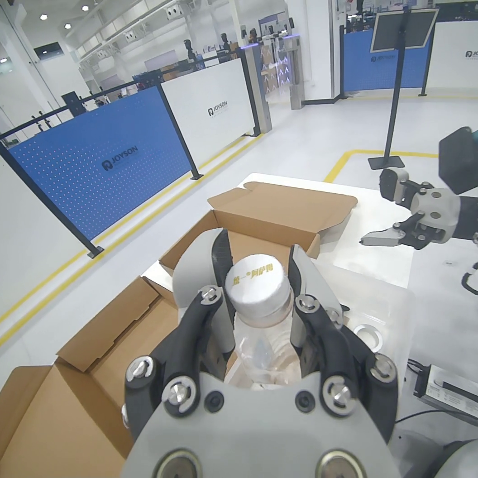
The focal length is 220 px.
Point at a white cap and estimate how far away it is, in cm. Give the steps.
Location: (256, 284)
Opposite edges: (243, 258), (276, 324)
Apparent span = √((276 - 243)² + (324 - 258)²) = 74 px
Actual span ≈ 4.0 cm
Distance = focal length · actual span / apparent span = 220 · 4.0 / 74 = 11.9 cm
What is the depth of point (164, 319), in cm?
47.0
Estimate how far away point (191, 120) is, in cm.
258.1
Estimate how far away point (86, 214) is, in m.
1.980
